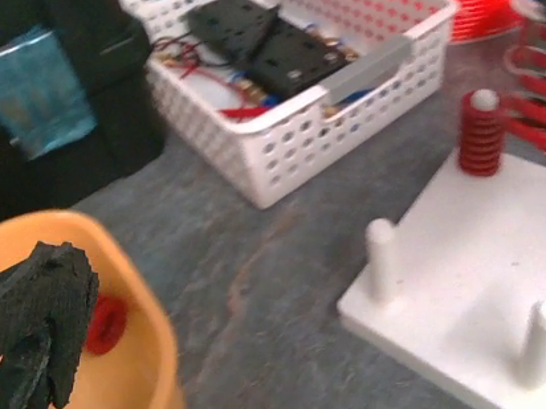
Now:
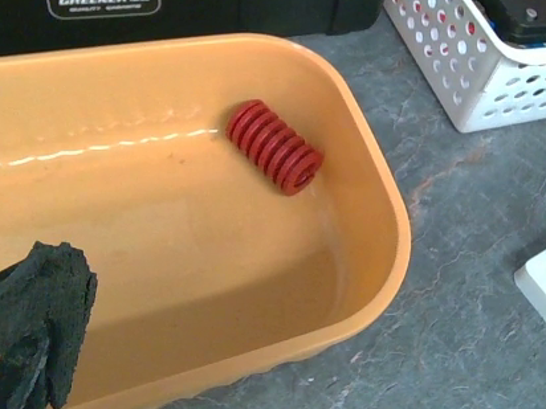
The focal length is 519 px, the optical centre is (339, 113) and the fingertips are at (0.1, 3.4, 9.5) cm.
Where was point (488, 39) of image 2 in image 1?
[224, 125]
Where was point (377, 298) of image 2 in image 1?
out of view
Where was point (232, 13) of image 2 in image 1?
[2, 207]
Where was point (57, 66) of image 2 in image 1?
out of view
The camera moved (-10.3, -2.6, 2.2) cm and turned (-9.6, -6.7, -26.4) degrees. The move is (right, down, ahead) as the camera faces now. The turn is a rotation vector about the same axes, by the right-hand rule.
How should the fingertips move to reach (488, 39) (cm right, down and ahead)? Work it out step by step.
In image 1: (224, 125)
Lens distortion: small
Corrected for the turn = (224, 125) rotated by (9.6, 6.7, 26.4) degrees = (309, 2)
Shift in x = 309 - 488 = -179 px
Pixels from centre = 309 - 339 = -30 px
Depth = (focal length * move right - pixels from centre * move ahead) / shift = (519 * (-10.3) - (-30) * 2.2) / (-179) = (-5345.7 - (-66)) / (-179) = -5279.7 / (-179) = 29.5 cm
Right of the camera = (x - centre x) * depth / focal length = (488 - 339) * 29.5 / 519 = 8.5 cm
Down from the camera = (y - centre y) * depth / focal length = (39 - 113) * 29.5 / 519 = -4.2 cm
From the fingertips = (right, down, depth) - fingertips = (8.5, -4.2, 29.5) - (0.1, 3.4, 9.5) = (8.4, -7.6, 20.0) cm
Between the fingers? no
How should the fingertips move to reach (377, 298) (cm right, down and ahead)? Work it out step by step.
In image 1: out of view, so can't triangulate
Depth: about 19.8 cm
Right of the camera = (x - centre x) * depth / focal length = (377 - 339) * 19.8 / 519 = 1.4 cm
Down from the camera = (y - centre y) * depth / focal length = (298 - 113) * 19.8 / 519 = 7.1 cm
From the fingertips = (right, down, depth) - fingertips = (1.4, 7.1, 19.8) - (0.1, 3.4, 9.5) = (1.3, 3.7, 10.3) cm
Between the fingers? no
